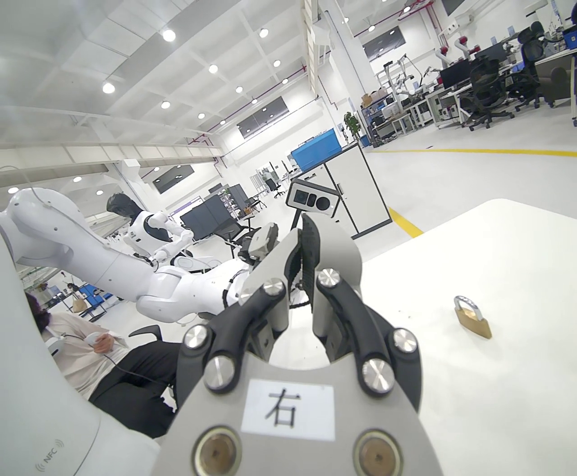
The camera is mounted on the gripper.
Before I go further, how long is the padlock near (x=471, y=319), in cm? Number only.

6.3

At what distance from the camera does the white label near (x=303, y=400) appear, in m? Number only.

0.057

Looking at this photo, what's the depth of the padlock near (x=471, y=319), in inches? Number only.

11.0

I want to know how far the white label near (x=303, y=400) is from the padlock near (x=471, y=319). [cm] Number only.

32.8

